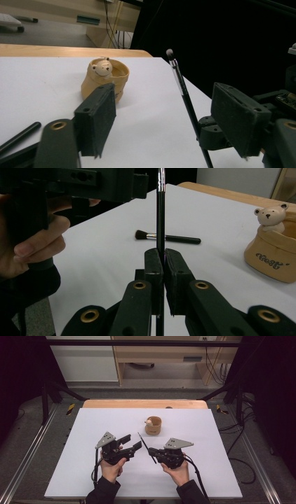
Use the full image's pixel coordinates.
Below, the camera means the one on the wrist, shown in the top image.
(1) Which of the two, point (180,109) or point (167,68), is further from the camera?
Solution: Farther: point (167,68)
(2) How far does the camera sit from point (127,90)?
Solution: Roughly 38.5 centimeters.
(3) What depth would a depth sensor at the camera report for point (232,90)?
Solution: Estimated at 8.7 centimeters.
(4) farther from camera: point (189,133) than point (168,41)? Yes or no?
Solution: No
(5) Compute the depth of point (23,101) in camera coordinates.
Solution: Approximately 25.4 centimeters.
